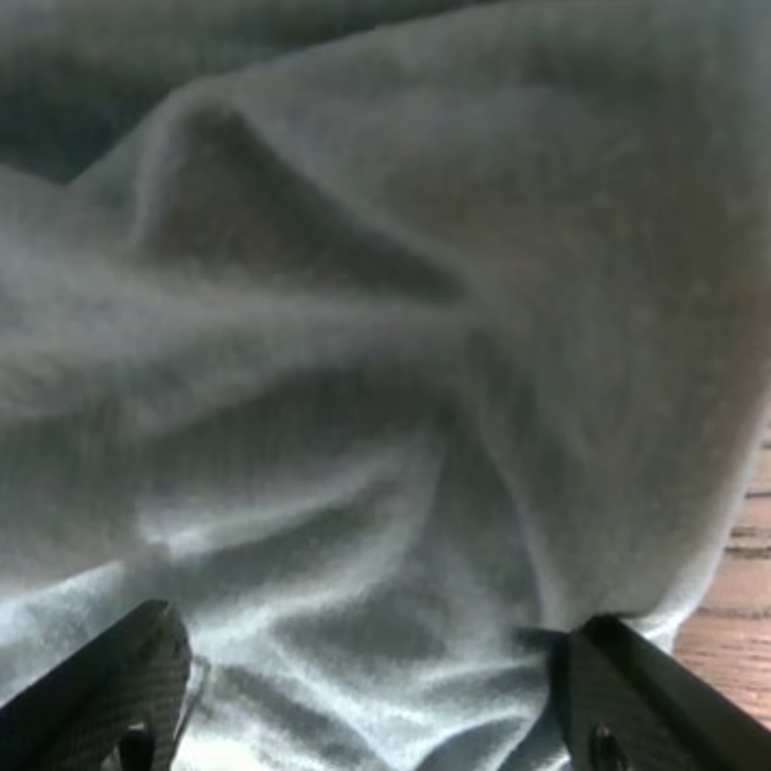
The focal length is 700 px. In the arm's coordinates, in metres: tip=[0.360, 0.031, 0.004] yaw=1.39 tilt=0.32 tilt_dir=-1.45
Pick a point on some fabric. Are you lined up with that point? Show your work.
Fabric: pixel (249, 309)
Going straight down, the gripper lands at: (367, 638)
Error right in the picture ≈ -0.013 m
Error up in the picture ≈ 0.047 m
Picture right, in the arm's axes = (cos(yaw), sin(yaw)) = (cos(1.39), sin(1.39)) = (0.180, 0.984)
Picture up, in the arm's axes = (-sin(yaw), cos(yaw)) = (-0.984, 0.180)
Move = error right × picture right + error up × picture up = -0.013 × (0.180, 0.984) + 0.047 × (-0.984, 0.180) = (-0.049, -0.004) m
Target = tip + move = (0.360, 0.031) + (-0.049, -0.004) = (0.311, 0.027) m
Distance to move = √((-0.049)² + (-0.004)²) = 0.049 m
Lined up (within 0.02 m)? 0.049 ≥ 0.02, so no
